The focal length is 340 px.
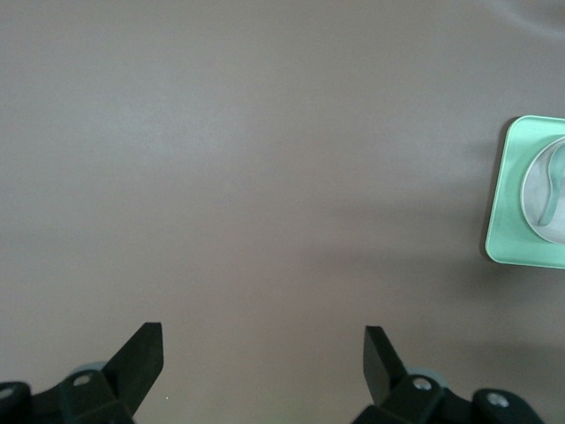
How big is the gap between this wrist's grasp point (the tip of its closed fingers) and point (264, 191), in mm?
451

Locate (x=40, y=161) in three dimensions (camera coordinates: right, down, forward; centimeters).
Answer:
(-42.2, -9.4, 58.4)

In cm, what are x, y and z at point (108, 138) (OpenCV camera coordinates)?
(-30.3, -13.3, 58.2)

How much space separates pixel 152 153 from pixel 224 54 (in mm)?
207

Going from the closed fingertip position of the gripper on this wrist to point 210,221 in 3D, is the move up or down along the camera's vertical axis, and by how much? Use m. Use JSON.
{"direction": "up", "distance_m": 0.053}

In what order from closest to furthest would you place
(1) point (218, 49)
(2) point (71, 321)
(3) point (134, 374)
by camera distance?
(3) point (134, 374)
(1) point (218, 49)
(2) point (71, 321)

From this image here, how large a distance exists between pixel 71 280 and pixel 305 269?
423mm

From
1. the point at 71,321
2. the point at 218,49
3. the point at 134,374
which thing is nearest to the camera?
the point at 134,374

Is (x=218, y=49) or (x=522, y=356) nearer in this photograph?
(x=218, y=49)

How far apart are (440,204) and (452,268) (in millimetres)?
122

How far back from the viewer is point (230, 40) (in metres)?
0.565

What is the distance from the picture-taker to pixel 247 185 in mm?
599

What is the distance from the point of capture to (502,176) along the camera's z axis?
23.78 inches

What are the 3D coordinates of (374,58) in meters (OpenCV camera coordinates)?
(0.151, -0.266, 0.575)

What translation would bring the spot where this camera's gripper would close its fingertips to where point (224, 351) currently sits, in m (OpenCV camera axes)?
(-0.104, 0.192, 0.477)

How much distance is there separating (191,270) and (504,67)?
65.3cm

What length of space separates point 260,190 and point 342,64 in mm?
253

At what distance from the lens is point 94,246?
607 millimetres

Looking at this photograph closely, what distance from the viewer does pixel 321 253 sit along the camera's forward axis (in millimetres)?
619

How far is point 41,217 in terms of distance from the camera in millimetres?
598

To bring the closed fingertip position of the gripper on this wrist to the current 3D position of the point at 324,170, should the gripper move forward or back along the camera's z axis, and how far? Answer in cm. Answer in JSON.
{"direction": "forward", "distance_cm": 43.5}

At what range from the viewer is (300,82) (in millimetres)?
577

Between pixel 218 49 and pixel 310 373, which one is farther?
pixel 310 373

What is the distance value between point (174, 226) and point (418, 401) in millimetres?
561

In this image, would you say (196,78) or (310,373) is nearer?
(196,78)

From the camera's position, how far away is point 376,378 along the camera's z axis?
5.07 inches

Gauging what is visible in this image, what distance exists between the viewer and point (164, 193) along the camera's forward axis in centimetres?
59.8
